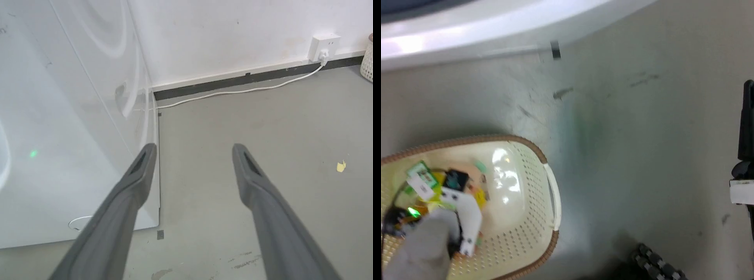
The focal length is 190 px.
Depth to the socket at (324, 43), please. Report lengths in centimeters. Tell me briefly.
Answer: Seen from the camera, the socket at (324, 43) lies at a depth of 68 cm.
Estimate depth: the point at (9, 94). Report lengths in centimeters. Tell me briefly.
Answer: From the lens, the point at (9, 94) is about 16 cm away.
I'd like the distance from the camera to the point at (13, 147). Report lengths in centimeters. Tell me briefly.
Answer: From the viewpoint of this photo, the point at (13, 147) is 21 cm away.
